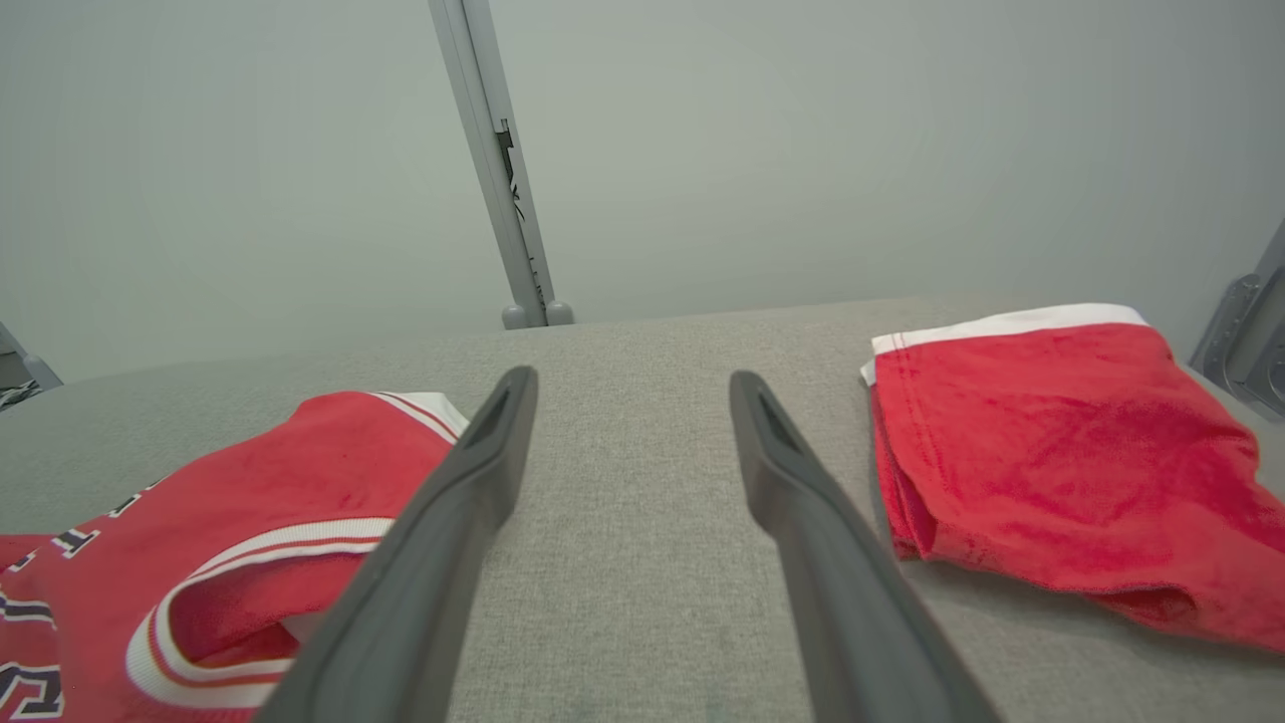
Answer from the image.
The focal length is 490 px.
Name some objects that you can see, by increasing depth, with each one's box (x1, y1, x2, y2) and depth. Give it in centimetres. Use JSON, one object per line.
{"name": "red sports jersey", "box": [0, 392, 468, 722], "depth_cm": 15.3}
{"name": "red folded cloth", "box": [862, 304, 1285, 652], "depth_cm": 20.2}

